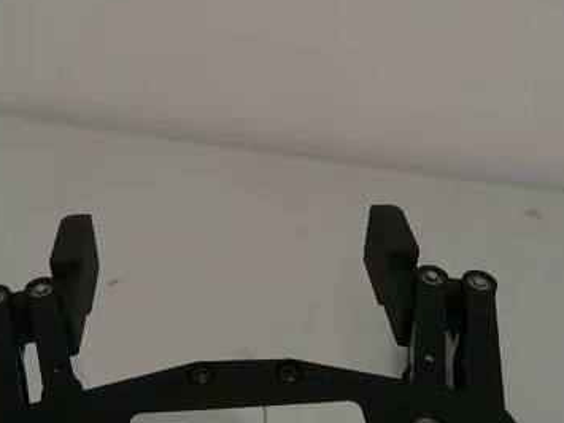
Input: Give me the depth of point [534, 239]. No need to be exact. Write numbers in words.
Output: Forty-one centimetres
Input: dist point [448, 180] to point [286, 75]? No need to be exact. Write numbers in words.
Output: Fourteen centimetres
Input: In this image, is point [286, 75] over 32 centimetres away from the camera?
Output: Yep
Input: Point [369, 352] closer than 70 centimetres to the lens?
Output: Yep
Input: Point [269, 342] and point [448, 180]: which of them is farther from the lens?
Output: Point [448, 180]
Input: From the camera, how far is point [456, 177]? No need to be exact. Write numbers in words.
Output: Forty-six centimetres
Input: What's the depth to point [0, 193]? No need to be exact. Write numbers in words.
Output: Forty centimetres
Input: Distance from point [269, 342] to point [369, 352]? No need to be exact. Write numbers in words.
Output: Five centimetres
